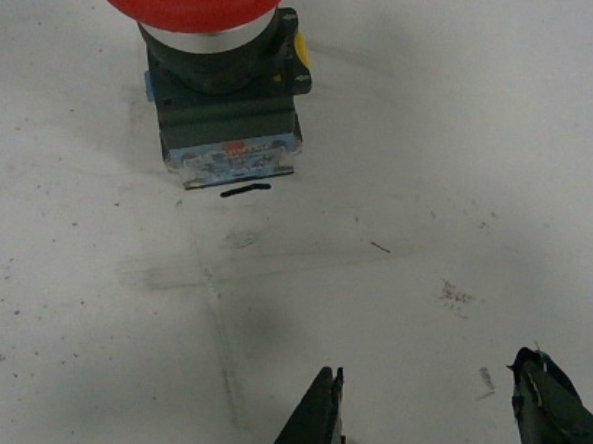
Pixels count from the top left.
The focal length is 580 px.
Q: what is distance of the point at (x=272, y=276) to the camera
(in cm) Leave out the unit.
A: 16.1
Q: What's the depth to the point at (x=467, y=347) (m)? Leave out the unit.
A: 0.155
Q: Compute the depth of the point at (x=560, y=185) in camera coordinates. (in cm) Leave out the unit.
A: 17.3
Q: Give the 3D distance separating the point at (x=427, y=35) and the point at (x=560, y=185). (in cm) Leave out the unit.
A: 6.6
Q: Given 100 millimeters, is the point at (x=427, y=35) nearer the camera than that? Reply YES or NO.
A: NO
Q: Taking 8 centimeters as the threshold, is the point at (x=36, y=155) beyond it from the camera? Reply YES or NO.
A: YES
